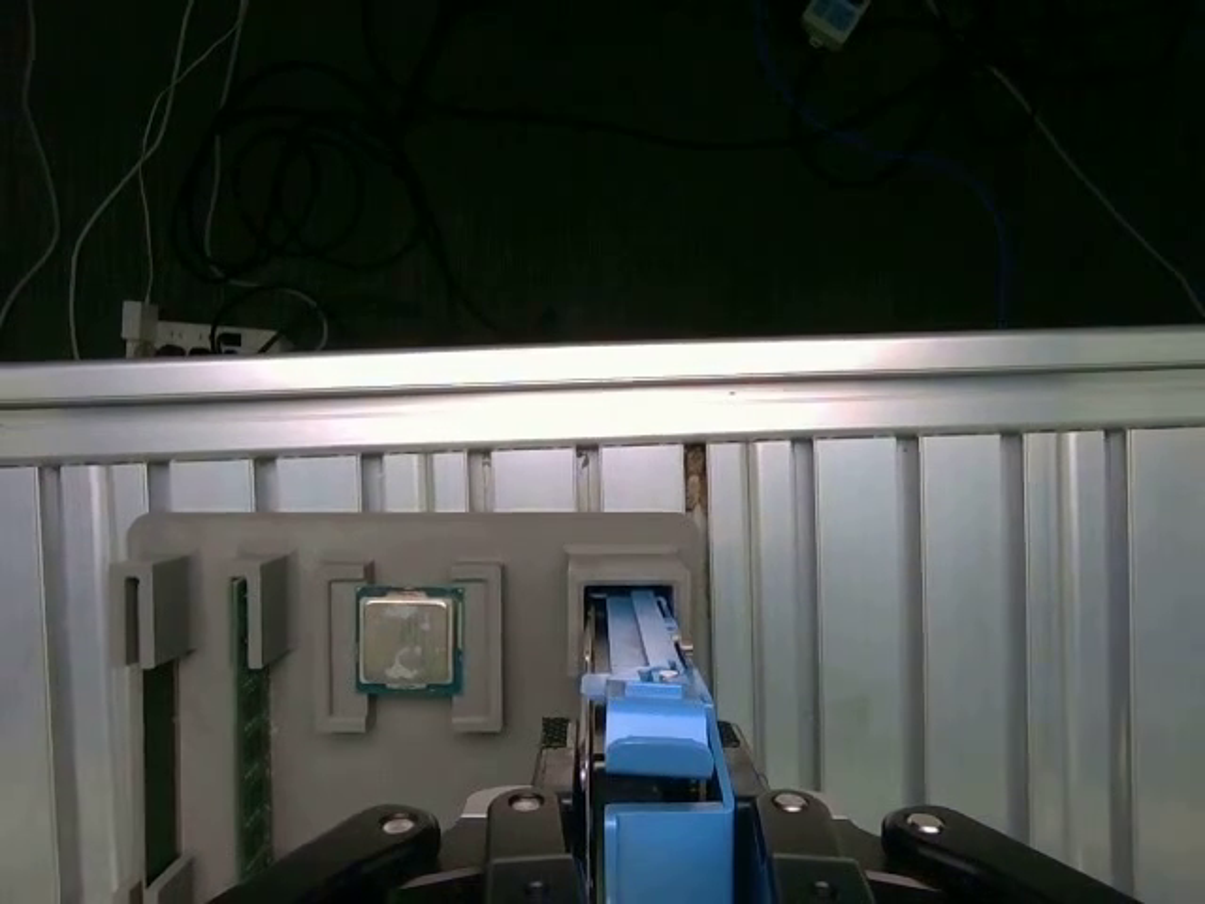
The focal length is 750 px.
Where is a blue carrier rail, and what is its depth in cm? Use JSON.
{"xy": [659, 756], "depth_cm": 12.2}
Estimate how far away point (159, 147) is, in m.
1.103
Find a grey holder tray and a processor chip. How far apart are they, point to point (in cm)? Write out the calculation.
Grey holder tray: at (530, 547), depth ~ 26.9 cm
Processor chip: at (409, 643), depth ~ 25.6 cm
Gap across the image ~ 5.1 cm
Depth gap = 26.9 - 25.6 = 1.3 cm
Straight-line distance = sqrt(gap across the image**2 + depth gap**2) = sqrt(5.1**2 + 1.3**2) = 5.3 cm
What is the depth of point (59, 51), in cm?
110.7
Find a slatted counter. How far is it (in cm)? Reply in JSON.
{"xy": [904, 567], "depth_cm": 28.0}
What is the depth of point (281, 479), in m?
0.276
